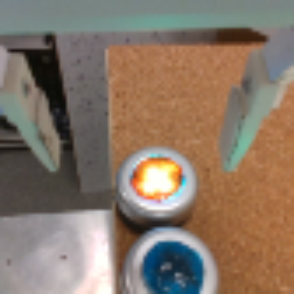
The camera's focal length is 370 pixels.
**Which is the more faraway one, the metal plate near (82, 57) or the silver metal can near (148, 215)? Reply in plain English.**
Of the two, the metal plate near (82, 57) and the silver metal can near (148, 215), the farther is the metal plate.

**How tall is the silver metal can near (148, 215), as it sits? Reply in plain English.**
The silver metal can near (148, 215) stands 38 mm high.

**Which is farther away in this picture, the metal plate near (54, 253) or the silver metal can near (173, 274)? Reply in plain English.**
Looking at the metal plate near (54, 253) and the silver metal can near (173, 274), the one further back is the metal plate.

